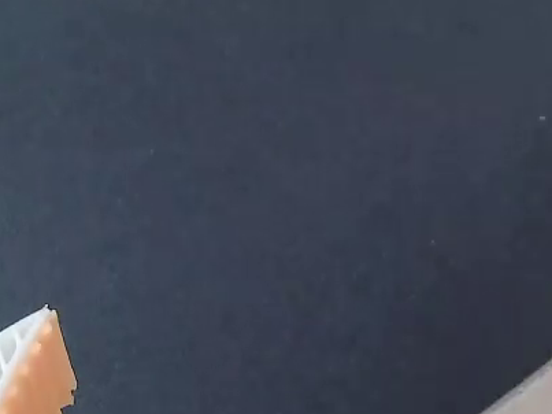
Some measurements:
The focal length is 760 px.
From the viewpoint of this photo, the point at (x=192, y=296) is 33.3 centimeters away.
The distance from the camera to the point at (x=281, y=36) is 38.7 centimeters.
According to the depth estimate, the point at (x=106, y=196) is 34.9 centimeters from the camera.
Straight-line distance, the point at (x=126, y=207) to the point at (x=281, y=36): 12.1 centimeters.
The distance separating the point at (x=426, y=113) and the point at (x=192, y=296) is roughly 14.8 centimeters.
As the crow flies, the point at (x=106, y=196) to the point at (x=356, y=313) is 12.9 centimeters.
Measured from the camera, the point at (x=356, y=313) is 33.3 centimeters away.
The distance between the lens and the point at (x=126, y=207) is 34.7 centimeters.
